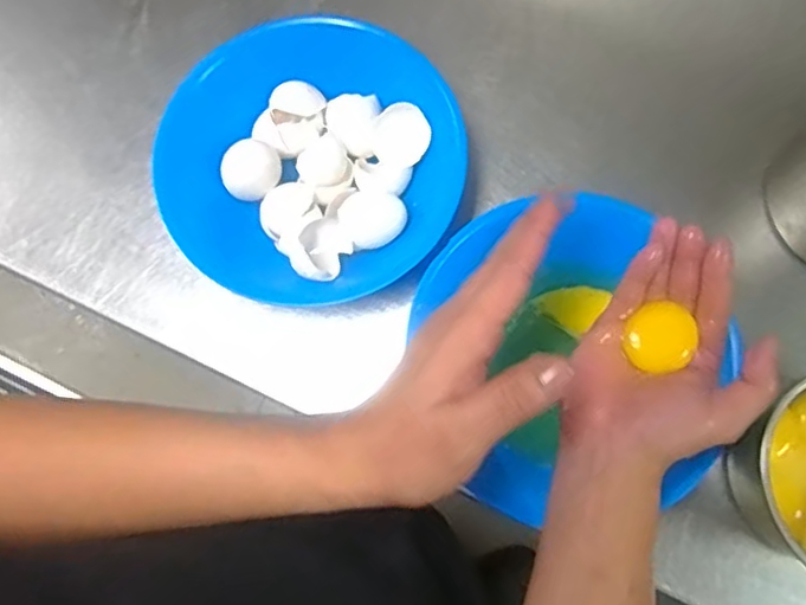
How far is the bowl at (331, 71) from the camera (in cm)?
53.9
